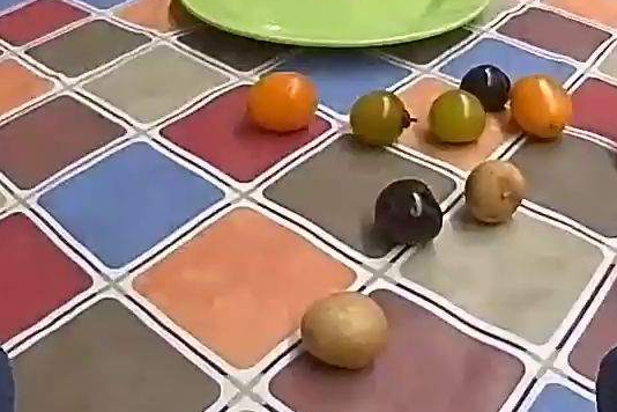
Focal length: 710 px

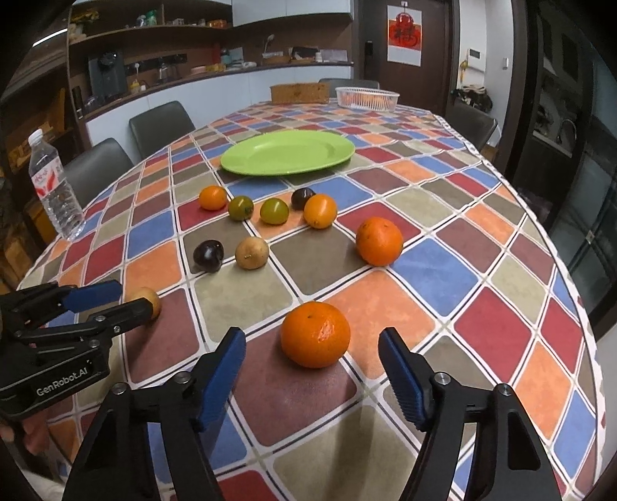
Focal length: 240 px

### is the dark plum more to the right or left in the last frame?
left

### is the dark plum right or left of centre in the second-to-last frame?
right

